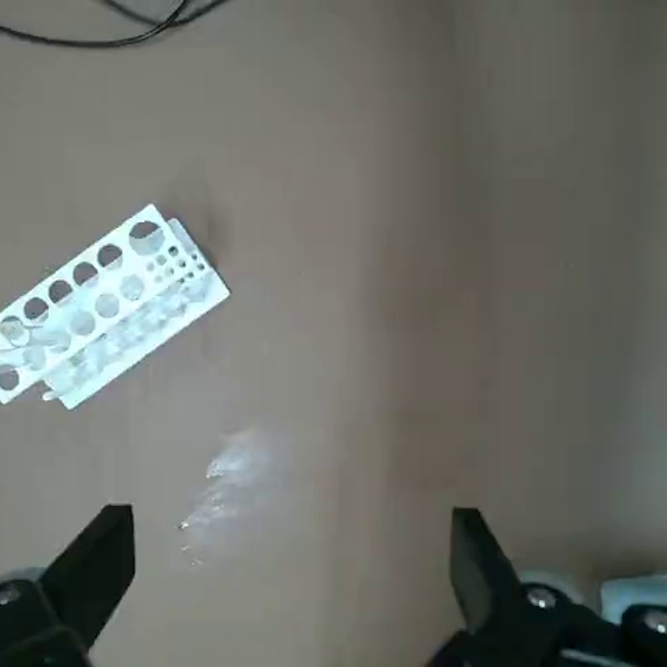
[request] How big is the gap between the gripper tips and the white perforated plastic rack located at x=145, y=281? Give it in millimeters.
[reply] 379 millimeters
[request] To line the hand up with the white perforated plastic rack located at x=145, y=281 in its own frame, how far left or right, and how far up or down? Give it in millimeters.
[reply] left 160 millimeters; up 62 millimeters
